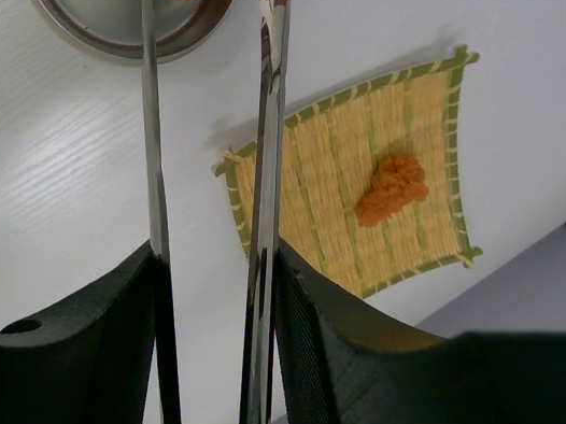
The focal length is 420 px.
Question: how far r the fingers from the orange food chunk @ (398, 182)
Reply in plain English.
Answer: Distance from the fingertips to the orange food chunk @ (398, 182): 0.233 m.

